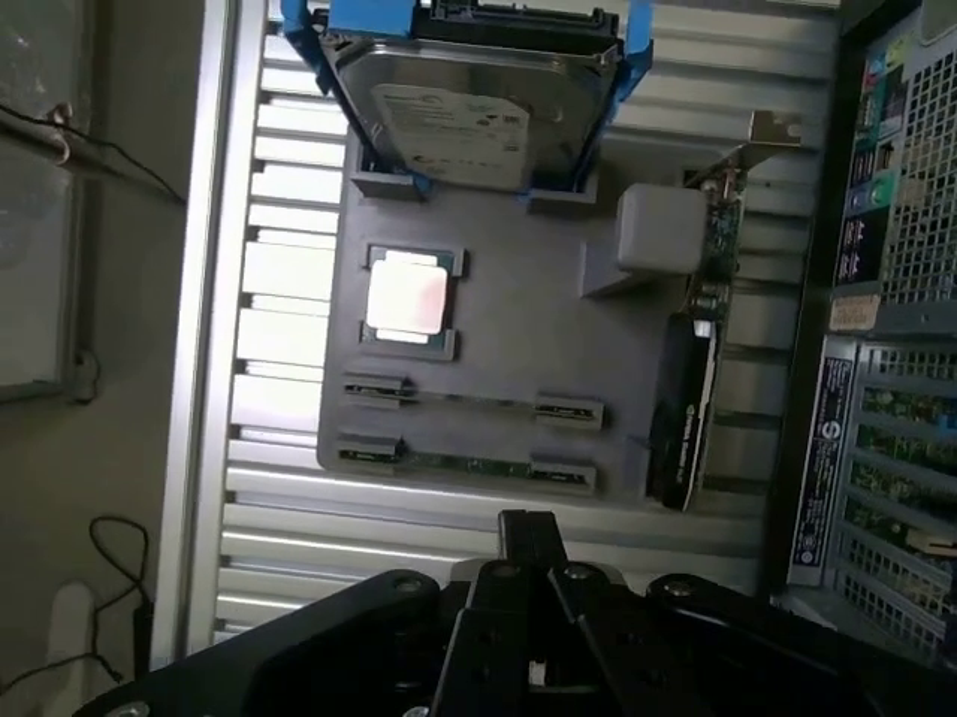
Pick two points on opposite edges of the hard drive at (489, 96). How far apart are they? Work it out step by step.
True size ≈ 11.4 cm
Endpoints: (334, 96), (627, 96)
Apparent size = 627 - 334 = 293 px
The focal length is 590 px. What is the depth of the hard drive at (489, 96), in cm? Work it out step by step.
Distance = focal length × true size / apparent size = 590 × 11.4 / 293 = 23.0 cm
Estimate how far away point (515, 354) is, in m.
0.339
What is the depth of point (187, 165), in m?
1.188
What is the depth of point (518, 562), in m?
0.119
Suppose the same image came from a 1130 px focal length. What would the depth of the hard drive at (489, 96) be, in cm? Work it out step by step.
Distance = focal length × true size / apparent size = 1130 × 11.4 / 293 = 44.0 cm
